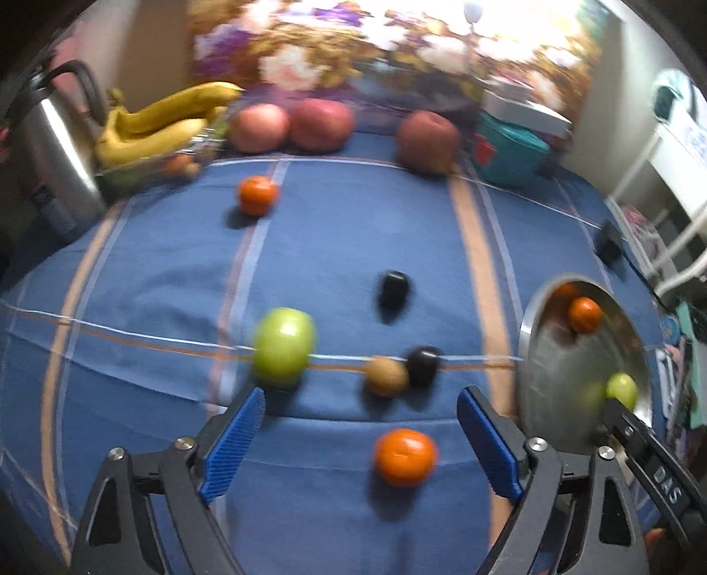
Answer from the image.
<question>Tell me how wide the green fruit is.</question>
<answer>~1.4 in.</answer>
<question>I'm wondering whether the brown kiwi is less wide than 1.5 in.</question>
<answer>Yes.</answer>
<question>From where the camera stands, is the dark plum or the tangerine closer?</question>
<answer>The tangerine.</answer>
